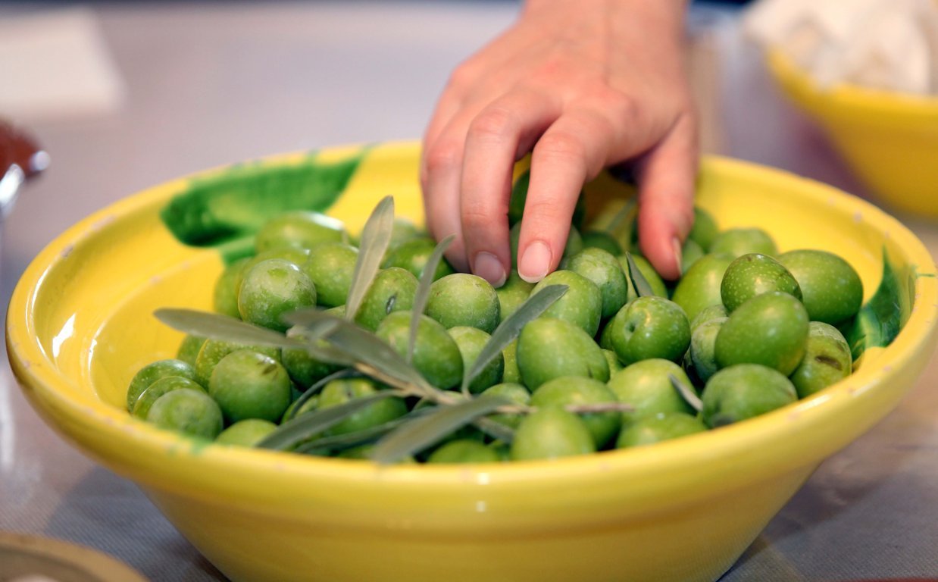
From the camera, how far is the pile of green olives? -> 45.9 cm.
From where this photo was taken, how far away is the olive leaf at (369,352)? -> 44.0 cm.
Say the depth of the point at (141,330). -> 56.3 cm.
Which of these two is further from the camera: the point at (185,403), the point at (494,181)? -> The point at (494,181).
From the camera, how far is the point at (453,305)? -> 49.6 cm.
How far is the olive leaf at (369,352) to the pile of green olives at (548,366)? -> 6.2 cm.
